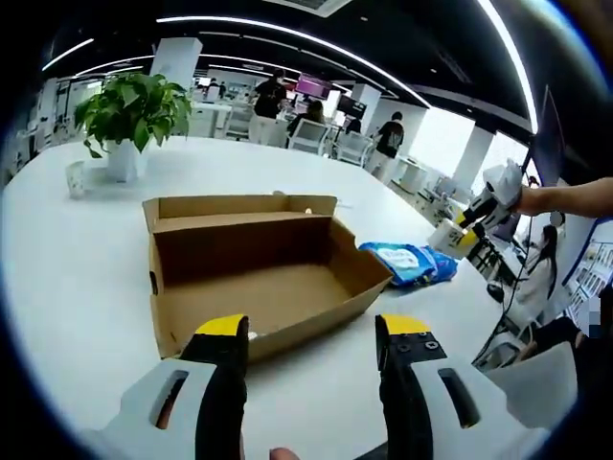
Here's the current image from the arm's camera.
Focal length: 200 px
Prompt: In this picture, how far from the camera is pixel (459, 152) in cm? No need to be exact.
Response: 381cm.

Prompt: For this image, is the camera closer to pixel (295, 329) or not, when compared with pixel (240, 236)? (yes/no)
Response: Yes.

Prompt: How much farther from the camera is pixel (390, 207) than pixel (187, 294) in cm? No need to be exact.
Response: 57cm.

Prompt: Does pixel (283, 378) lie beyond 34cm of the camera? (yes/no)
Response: No.

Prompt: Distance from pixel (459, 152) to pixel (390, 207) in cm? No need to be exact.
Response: 481cm.

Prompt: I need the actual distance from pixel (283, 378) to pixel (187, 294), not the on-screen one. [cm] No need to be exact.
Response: 17cm.

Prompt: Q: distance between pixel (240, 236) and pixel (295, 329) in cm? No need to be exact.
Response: 15cm.

